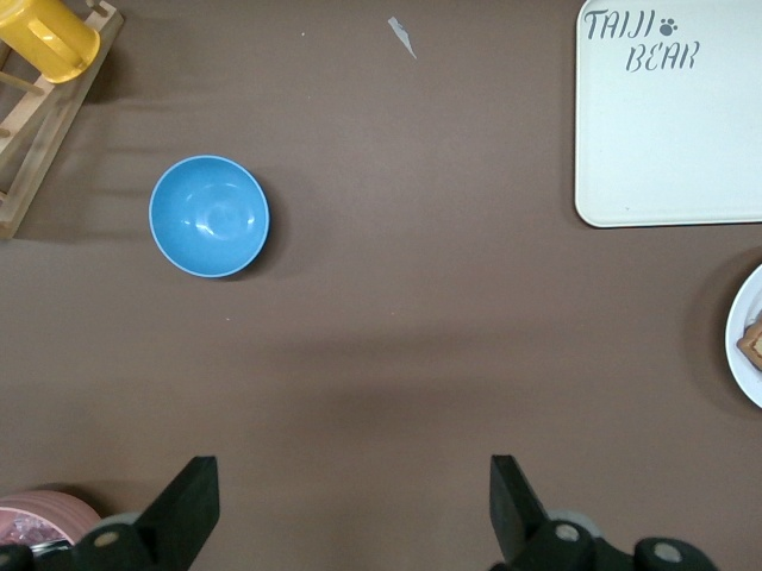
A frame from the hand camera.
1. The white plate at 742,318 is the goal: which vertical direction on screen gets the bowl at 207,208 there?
Down.
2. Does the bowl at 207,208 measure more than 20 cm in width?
No.
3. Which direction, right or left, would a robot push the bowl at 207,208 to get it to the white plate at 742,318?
Right.
